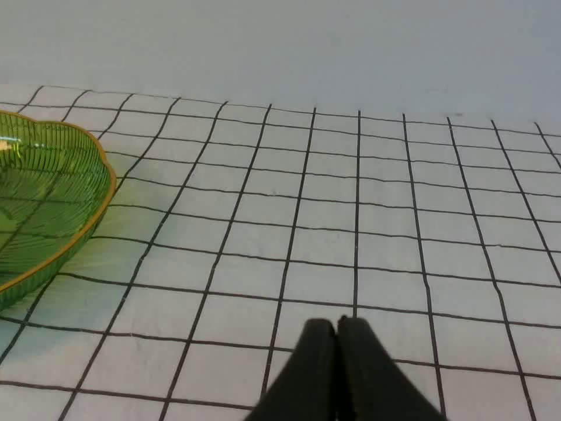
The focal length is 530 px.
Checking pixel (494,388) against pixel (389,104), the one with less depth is pixel (494,388).
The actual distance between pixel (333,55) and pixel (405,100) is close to 0.09 m.
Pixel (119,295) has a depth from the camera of 0.35 m.
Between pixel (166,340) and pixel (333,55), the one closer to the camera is pixel (166,340).
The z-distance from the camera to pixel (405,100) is 0.57 m.
